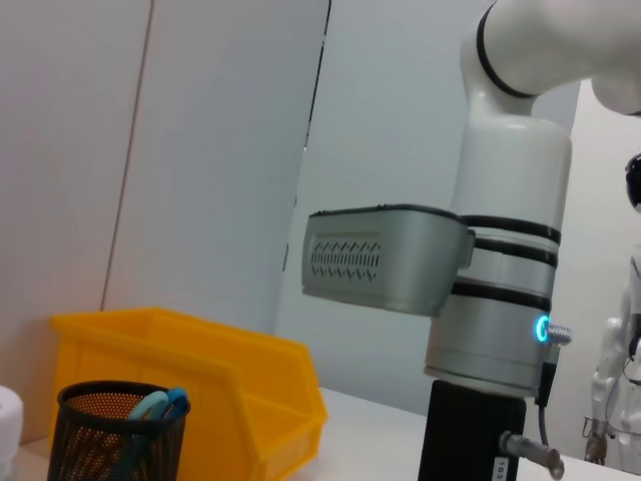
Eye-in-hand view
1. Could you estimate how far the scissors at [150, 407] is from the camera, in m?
~0.380 m
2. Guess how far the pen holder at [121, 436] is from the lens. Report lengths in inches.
~14.1 in
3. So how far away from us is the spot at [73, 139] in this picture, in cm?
~54.1 cm
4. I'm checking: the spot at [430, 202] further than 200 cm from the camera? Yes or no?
No
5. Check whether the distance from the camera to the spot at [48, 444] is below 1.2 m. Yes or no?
Yes
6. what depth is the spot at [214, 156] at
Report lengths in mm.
~747 mm
